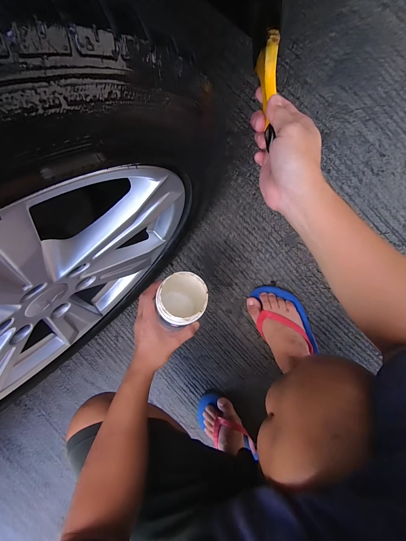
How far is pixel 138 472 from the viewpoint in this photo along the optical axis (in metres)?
0.396

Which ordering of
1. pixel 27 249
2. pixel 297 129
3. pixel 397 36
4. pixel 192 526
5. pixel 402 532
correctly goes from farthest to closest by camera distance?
pixel 397 36 → pixel 192 526 → pixel 297 129 → pixel 27 249 → pixel 402 532

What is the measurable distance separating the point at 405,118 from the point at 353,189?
0.547 ft

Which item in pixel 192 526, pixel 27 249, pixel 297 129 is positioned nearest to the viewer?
pixel 27 249

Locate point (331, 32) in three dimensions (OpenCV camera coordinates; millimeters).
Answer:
(276, -511, 541)

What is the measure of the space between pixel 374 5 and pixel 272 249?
0.534 m

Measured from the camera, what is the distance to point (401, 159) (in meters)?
0.546

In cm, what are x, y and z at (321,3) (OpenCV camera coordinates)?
(24.9, -56.3, 53.2)

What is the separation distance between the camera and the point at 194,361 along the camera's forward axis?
76.1 cm

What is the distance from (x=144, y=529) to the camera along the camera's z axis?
1.354 feet

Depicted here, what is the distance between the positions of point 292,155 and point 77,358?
0.884 m

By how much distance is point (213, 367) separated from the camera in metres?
0.744

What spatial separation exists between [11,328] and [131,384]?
8.06 inches

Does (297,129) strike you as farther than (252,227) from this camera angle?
No

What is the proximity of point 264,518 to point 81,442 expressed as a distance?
0.377 metres

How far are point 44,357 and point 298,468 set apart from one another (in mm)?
559

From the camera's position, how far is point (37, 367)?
0.568 meters

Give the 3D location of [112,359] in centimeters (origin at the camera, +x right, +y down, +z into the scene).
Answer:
(-29.0, 28.5, 83.1)

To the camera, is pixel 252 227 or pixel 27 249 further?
pixel 252 227

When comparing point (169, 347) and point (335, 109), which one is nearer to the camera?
point (169, 347)

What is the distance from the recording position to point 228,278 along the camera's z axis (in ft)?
2.283

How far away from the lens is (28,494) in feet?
3.425

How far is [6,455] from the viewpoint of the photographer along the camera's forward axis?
1056mm
